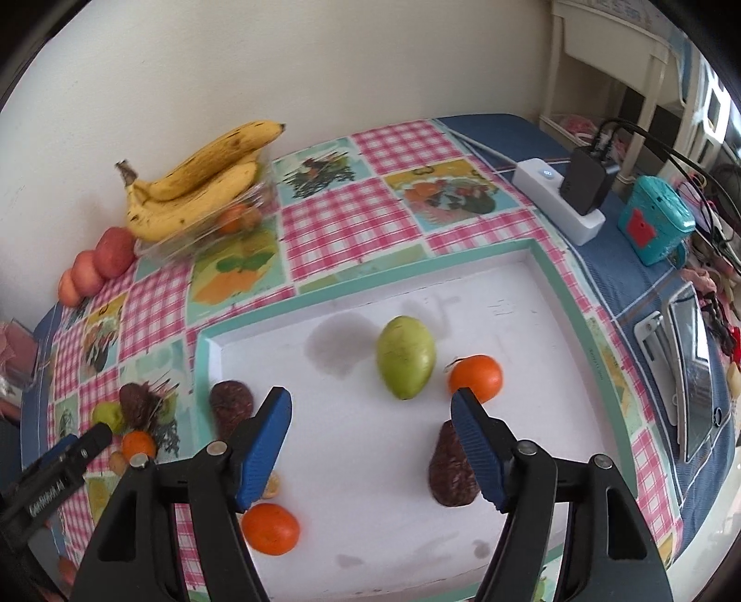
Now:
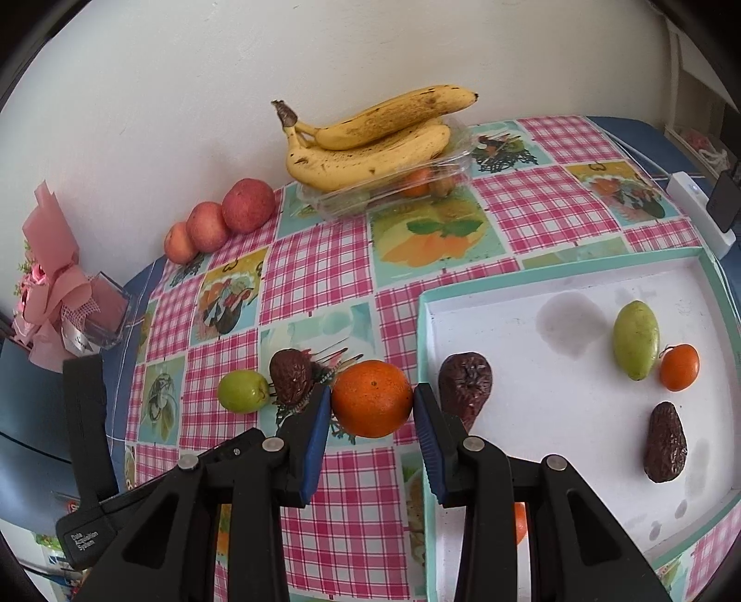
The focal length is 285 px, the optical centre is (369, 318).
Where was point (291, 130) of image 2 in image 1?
[130, 188]
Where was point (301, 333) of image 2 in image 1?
[143, 368]
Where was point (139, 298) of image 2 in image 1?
[46, 342]
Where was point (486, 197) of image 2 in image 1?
[286, 226]
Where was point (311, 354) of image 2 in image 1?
[149, 386]
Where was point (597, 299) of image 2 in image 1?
[375, 315]
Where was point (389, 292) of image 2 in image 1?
[195, 329]
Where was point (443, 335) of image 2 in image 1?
[228, 364]
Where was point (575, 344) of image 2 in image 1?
[343, 364]
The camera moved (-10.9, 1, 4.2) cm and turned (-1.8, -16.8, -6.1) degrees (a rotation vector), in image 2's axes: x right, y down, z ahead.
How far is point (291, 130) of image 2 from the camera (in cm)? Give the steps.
Match in image 1: (130, 188)
Lens distortion: too large to triangulate
Estimated depth ≈ 24.3 cm
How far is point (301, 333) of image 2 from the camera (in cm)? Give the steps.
Match in image 1: (143, 368)
Lens distortion: too large to triangulate
Estimated depth ≈ 25.0 cm
